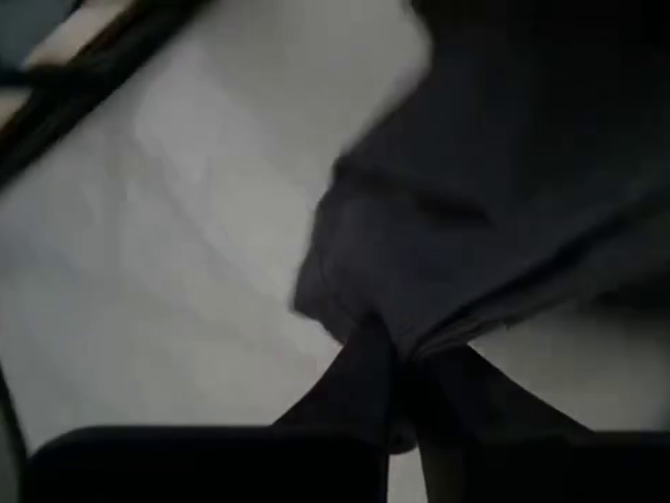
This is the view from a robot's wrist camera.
What's the camera's distance to the spot at pixel (x=212, y=350) (cm)? Number only. -> 34.0
Report the depth value at the spot at pixel (x=87, y=106). Report lengths in cm. Number only. -> 48.8
How far away from the viewer does the spot at pixel (x=59, y=88) sit (cm)? Number only. -> 45.9
Ranking the spot at pixel (x=342, y=111) and the spot at pixel (x=652, y=419) by distance from the camera, which comes out farther? -> spot at pixel (x=342, y=111)
How far is the spot at pixel (x=182, y=173) away from the spot at pixel (x=87, y=106) (cm)? Number only. -> 16.6
Less than 30 cm from the camera: is that where the spot at pixel (x=182, y=173) is? -> Nope
